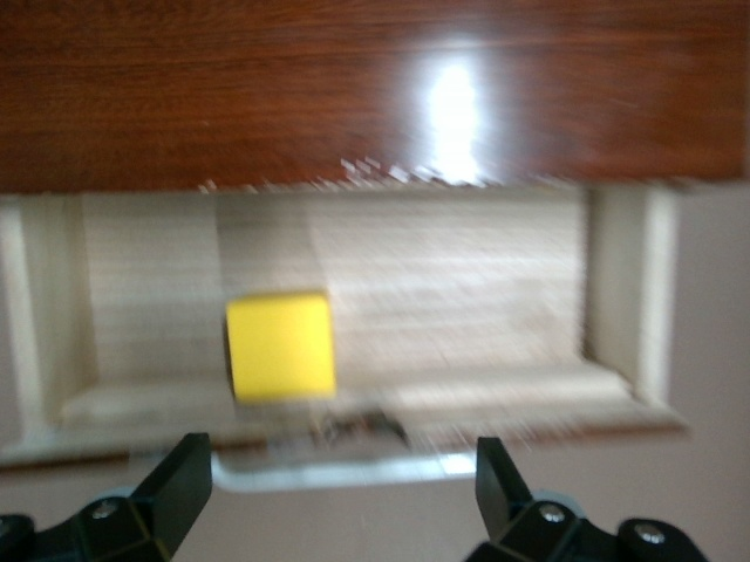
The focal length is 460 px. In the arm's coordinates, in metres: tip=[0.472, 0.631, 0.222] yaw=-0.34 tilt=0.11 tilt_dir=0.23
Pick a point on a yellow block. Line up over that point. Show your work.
Yellow block: pixel (283, 347)
Where the gripper would land: (341, 371)
Offset right in the image: about -0.032 m
Offset up in the image: about 0.021 m
Image right, in the arm's axes = (cos(yaw), sin(yaw)) = (cos(-0.34), sin(-0.34)) = (0.943, -0.333)
Image up, in the arm's axes = (-sin(yaw), cos(yaw)) = (0.333, 0.943)
Move = offset right * image right + offset up * image up = -0.032 * (0.943, -0.333) + 0.021 * (0.333, 0.943) = (-0.023, 0.030) m
Target = tip + move = (0.472, 0.631) + (-0.023, 0.030) = (0.449, 0.661) m
Distance to move = sqrt((-0.023)^2 + 0.030^2) = 0.038 m
Lined up already (within 0.02 m)? 0.038 >= 0.02, so no
